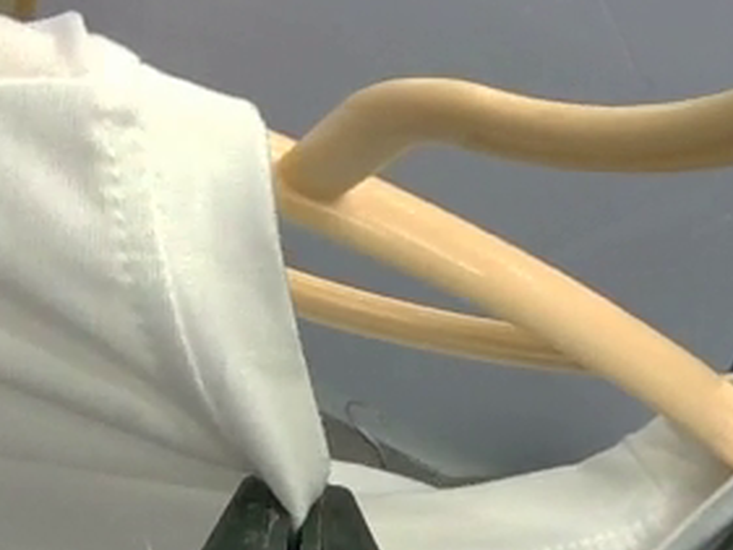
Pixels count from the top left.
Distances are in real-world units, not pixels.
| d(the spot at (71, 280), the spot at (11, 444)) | 3.9 cm. |
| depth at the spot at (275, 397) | 13.4 cm. |
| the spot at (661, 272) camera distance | 70.2 cm. |
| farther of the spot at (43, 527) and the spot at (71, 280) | The spot at (43, 527). |
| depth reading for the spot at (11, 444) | 15.8 cm. |
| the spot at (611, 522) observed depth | 18.4 cm. |
